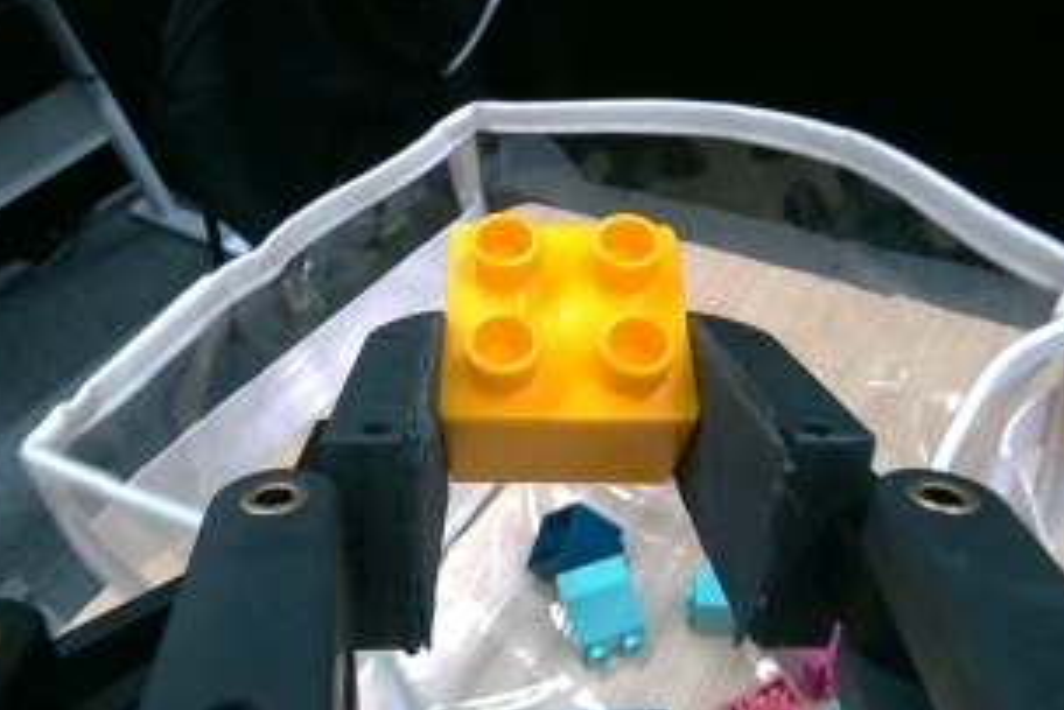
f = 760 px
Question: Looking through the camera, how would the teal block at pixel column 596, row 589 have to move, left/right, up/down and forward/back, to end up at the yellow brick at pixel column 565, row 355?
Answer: left: 1.1 in, up: 3.4 in and back: 9.0 in

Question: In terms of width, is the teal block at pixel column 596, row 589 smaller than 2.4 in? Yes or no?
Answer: yes

